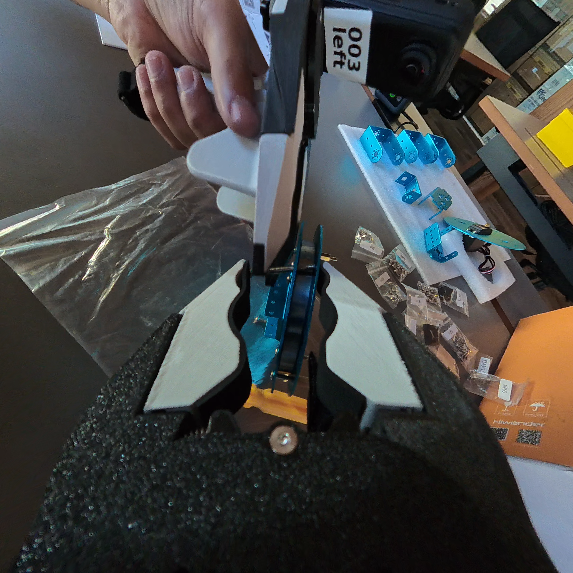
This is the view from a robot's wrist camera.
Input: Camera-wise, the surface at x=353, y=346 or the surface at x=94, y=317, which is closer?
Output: the surface at x=353, y=346
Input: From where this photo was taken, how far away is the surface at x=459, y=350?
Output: approximately 30.9 cm
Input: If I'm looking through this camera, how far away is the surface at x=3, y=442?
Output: approximately 13.7 cm
